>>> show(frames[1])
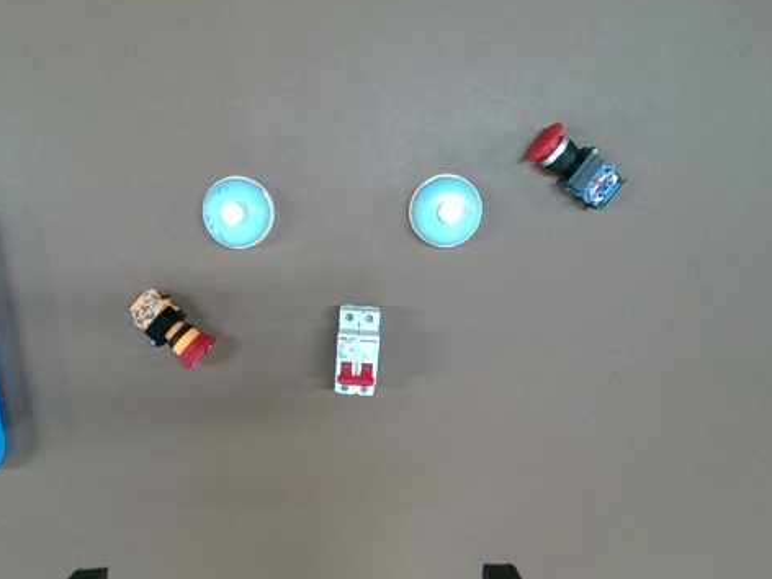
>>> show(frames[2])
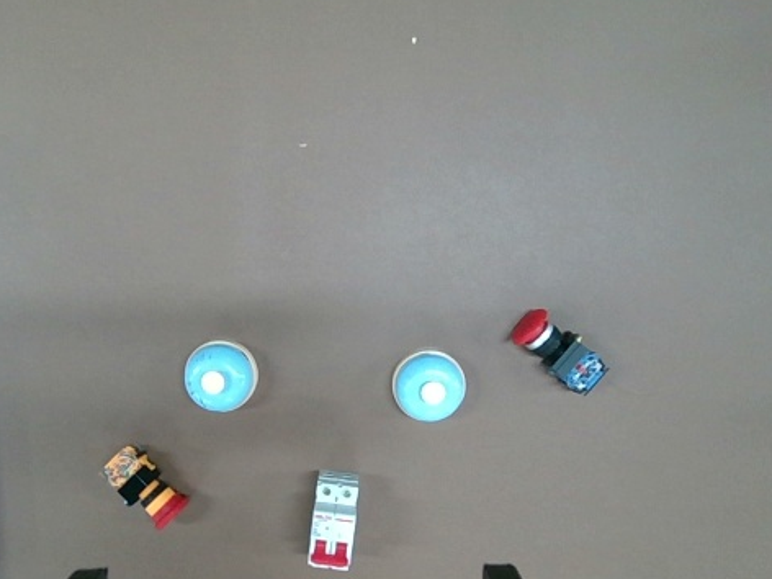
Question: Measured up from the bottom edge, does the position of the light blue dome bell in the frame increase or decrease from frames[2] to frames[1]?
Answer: increase

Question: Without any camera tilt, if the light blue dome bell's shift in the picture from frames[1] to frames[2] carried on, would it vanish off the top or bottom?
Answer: bottom

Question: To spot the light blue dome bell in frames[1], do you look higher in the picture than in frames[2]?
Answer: yes

